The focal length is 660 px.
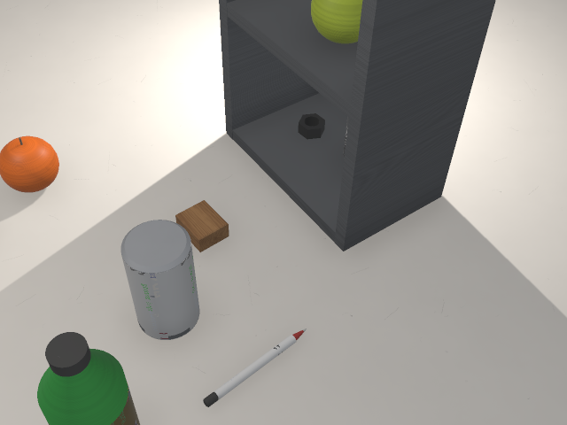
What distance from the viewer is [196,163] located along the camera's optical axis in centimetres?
88.3

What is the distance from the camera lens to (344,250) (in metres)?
0.78

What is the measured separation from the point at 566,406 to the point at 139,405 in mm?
419

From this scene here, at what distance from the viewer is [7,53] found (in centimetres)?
104.6

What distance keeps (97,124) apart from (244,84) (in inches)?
8.84

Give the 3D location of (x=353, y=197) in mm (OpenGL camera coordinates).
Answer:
(77, 16, -722)

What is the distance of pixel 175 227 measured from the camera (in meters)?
0.64

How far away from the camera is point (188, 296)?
66.1 centimetres

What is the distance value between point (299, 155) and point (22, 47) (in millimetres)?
509

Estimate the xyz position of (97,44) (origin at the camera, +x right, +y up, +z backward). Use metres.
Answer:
(-0.298, 0.270, -1.068)

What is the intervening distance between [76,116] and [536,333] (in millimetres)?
666

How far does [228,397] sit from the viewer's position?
655mm

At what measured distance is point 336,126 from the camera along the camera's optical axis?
0.92 m

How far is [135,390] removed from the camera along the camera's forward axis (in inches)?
25.87

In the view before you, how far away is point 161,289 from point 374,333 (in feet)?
0.76

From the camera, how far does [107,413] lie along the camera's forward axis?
510 mm

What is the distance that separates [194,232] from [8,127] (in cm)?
34.9

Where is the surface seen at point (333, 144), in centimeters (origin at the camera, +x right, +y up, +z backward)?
(6.7, 9.1, -88.8)
